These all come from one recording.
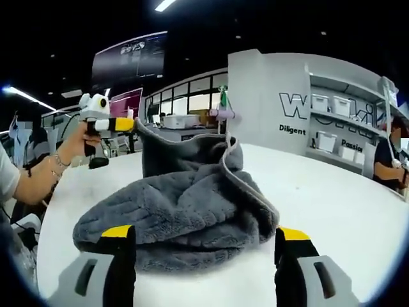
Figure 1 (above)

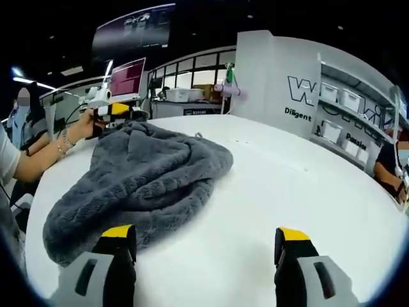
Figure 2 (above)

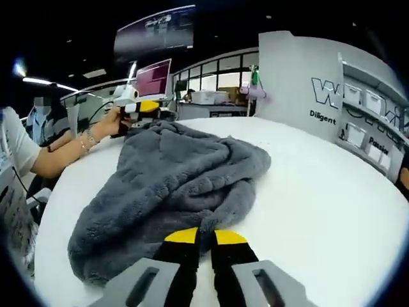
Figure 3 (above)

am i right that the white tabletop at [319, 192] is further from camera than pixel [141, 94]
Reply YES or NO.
NO
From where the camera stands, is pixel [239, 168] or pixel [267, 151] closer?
pixel [239, 168]
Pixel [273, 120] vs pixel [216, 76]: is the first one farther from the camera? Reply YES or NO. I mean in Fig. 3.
NO
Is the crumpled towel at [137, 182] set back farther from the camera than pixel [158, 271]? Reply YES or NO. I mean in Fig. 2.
YES
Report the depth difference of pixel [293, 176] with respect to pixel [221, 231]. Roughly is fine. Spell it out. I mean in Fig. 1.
twenty-nine centimetres
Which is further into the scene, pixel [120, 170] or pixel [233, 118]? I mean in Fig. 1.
pixel [233, 118]
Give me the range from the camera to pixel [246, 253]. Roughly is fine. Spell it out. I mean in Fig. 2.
twelve centimetres
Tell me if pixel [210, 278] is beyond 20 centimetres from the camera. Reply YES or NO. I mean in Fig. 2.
NO
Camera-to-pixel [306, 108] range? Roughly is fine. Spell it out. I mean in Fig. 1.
one hundred seventy-seven centimetres
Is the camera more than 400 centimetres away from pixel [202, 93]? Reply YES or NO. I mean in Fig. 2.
NO
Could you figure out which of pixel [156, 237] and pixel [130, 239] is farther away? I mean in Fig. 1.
pixel [156, 237]
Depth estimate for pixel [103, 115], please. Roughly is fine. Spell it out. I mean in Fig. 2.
twenty-six centimetres
